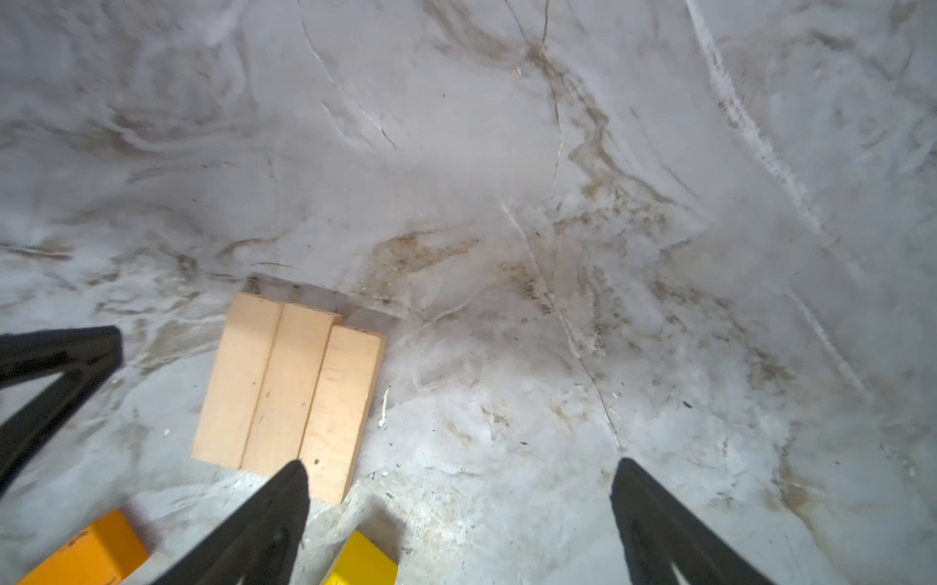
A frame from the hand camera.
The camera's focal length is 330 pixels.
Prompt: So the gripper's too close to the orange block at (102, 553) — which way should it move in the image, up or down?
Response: up

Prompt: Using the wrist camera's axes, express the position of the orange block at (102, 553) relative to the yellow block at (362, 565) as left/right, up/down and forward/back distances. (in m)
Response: 0.121 meters to the left / 0.004 meters up / 0.001 meters forward

